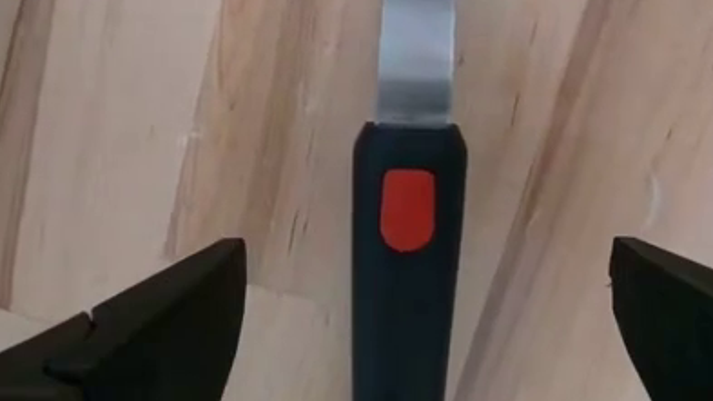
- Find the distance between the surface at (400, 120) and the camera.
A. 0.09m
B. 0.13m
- B. 0.13m
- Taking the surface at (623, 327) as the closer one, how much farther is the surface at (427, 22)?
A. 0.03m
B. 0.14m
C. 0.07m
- A. 0.03m
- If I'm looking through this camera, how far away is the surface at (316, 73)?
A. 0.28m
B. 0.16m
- B. 0.16m
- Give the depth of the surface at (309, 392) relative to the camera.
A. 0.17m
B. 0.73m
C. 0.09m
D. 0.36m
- A. 0.17m
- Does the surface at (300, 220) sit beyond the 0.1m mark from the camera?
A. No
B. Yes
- B. Yes
